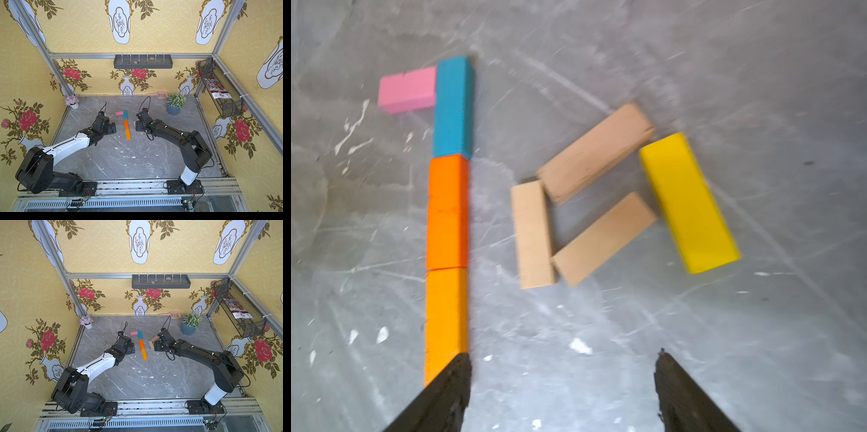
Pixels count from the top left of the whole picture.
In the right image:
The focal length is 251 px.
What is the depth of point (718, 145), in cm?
19.2
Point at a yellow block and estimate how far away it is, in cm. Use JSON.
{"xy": [690, 203], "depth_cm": 17.2}
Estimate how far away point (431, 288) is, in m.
0.198
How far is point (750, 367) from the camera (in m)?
0.163
